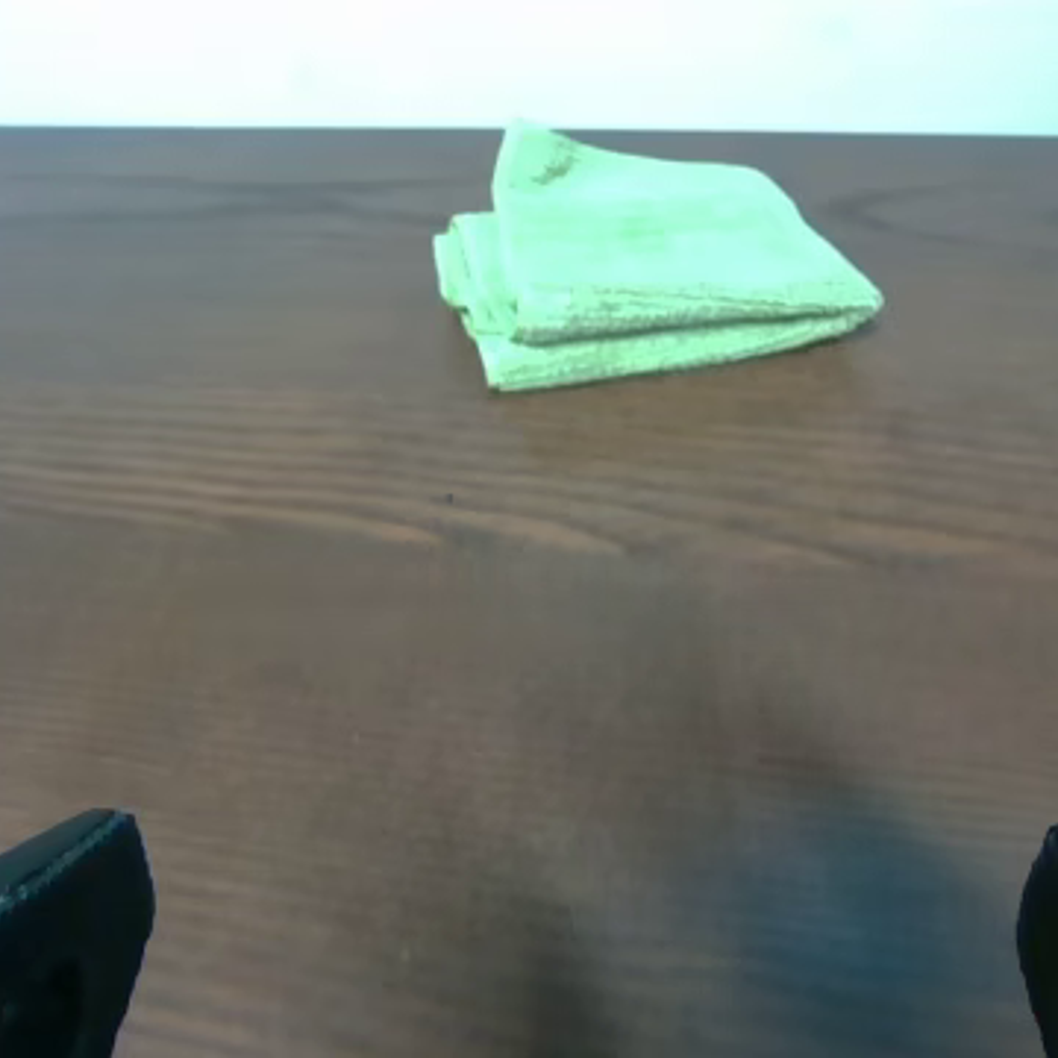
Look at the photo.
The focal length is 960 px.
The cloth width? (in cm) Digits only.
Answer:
15.2
